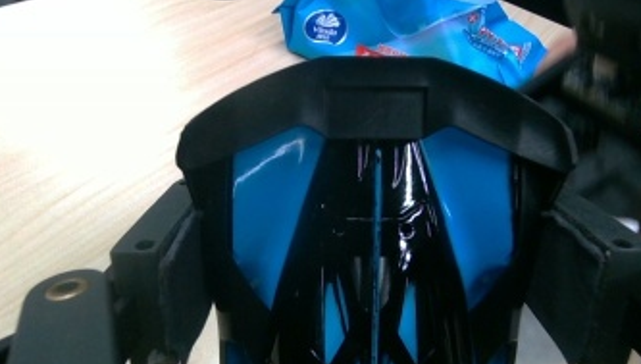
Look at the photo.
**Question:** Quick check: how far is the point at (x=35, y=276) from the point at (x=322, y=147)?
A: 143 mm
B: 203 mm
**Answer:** B

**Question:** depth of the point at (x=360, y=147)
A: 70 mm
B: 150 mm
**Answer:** A

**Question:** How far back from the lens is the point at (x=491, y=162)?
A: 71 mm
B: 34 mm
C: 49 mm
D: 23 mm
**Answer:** A

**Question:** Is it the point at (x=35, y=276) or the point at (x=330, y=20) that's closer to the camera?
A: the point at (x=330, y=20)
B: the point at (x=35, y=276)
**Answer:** B

